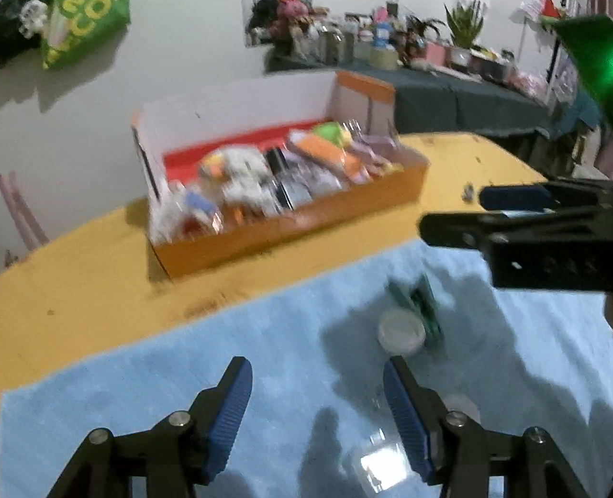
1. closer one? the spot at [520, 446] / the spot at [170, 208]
spot at [520, 446]
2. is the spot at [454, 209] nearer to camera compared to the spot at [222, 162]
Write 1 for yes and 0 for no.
0
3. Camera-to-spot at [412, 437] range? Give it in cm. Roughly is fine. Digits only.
7
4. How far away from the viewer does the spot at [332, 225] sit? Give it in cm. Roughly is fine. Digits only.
28
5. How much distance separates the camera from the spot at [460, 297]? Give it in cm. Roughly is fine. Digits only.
22
